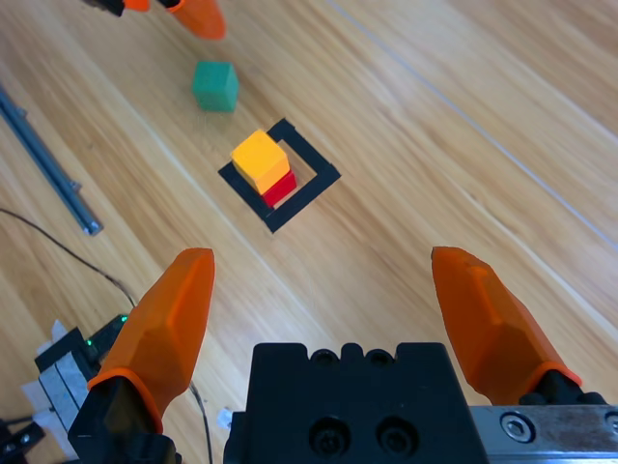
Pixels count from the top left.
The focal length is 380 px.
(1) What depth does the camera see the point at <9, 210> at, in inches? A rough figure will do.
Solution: Around 18 in.
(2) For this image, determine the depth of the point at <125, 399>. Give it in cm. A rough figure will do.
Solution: It's roughly 8 cm from the lens.
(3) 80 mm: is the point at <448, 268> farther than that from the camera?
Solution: yes
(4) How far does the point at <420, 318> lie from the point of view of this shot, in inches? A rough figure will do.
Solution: It's 15 in away.
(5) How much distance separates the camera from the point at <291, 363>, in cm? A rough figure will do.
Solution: 8 cm.
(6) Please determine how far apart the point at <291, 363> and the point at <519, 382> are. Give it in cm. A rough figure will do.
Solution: Straight line: 6 cm.
